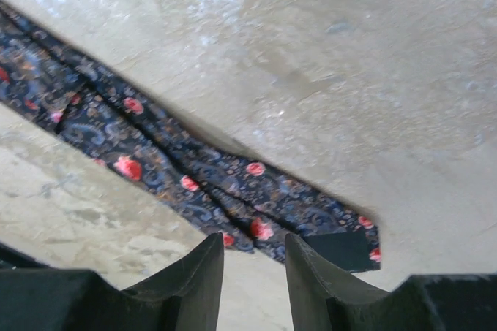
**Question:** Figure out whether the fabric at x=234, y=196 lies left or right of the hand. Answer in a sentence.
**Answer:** The side of the gripper that the fabric at x=234, y=196 is on is the left.

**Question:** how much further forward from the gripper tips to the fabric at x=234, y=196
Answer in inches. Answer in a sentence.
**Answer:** In the pointing direction, the distance still to close between the jaws and the fabric at x=234, y=196 is 2.6 inches.

